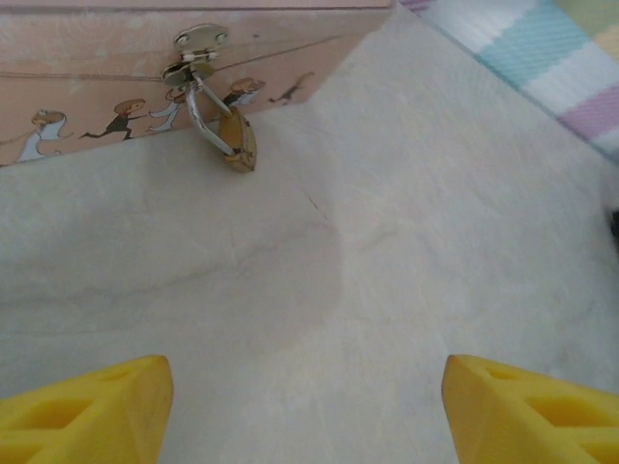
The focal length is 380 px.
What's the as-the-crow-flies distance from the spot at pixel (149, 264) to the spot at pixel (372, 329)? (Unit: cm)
13.6 cm
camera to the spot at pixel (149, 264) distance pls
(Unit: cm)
17.9 cm
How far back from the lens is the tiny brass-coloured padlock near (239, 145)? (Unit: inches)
7.7 in
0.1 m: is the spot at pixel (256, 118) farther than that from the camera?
yes
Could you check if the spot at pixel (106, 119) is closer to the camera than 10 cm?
no
